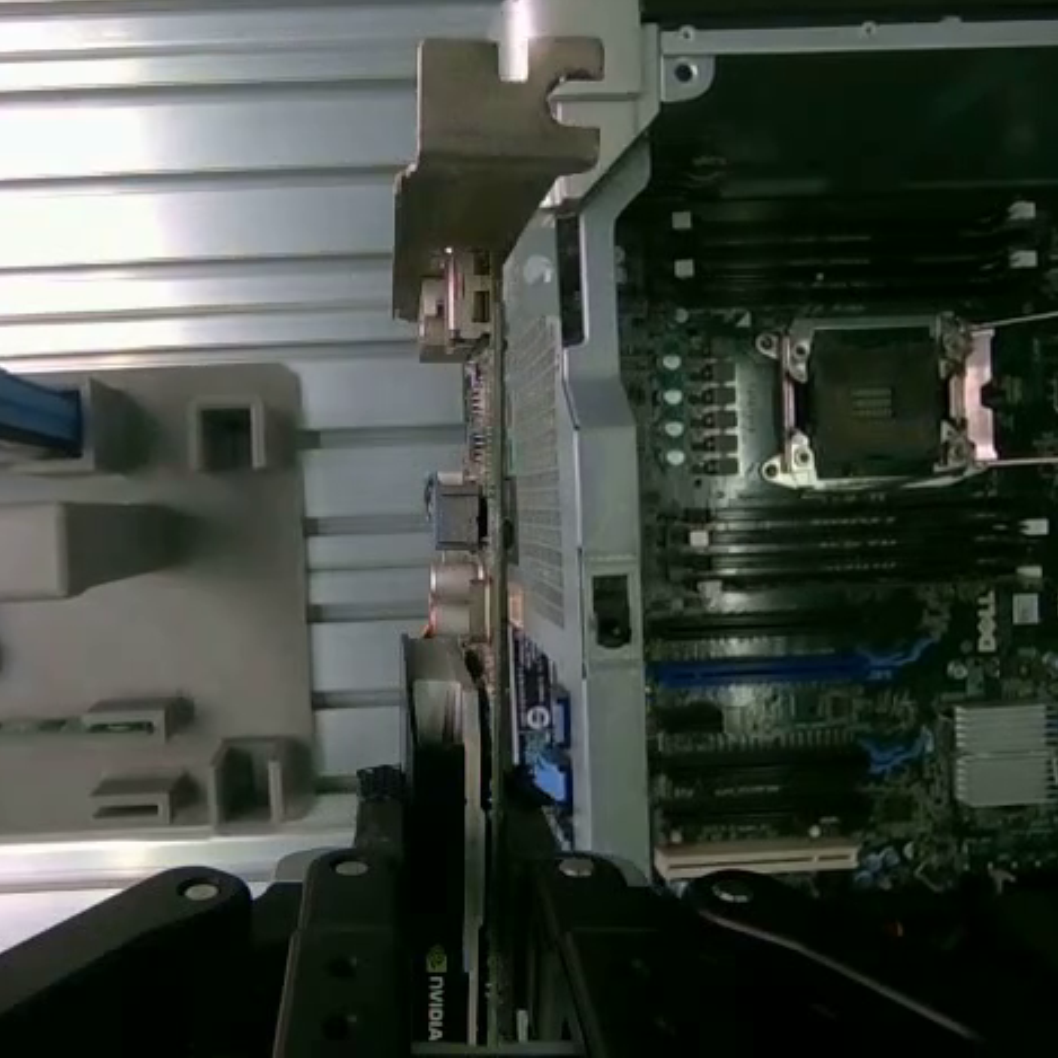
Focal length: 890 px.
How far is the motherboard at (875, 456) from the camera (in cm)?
39.3
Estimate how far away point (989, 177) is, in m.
0.37
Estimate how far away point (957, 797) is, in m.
0.39
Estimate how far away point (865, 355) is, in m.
0.39
